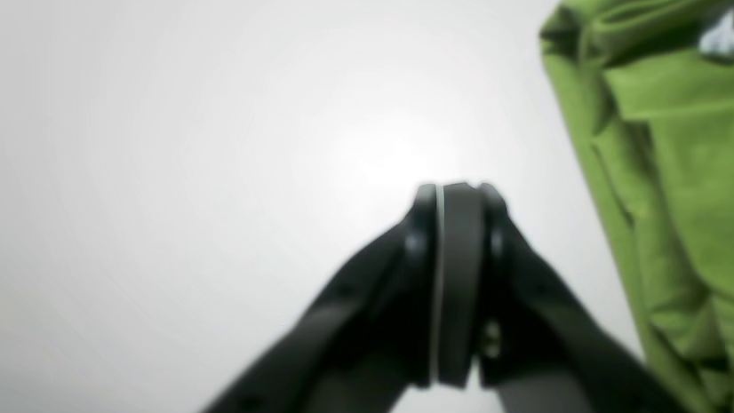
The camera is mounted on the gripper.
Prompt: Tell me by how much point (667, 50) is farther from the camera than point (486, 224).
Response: 6.6 cm

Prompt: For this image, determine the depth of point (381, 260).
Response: 9.2 cm

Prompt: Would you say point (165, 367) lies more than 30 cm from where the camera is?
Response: no

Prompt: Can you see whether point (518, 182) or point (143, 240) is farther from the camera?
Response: point (143, 240)

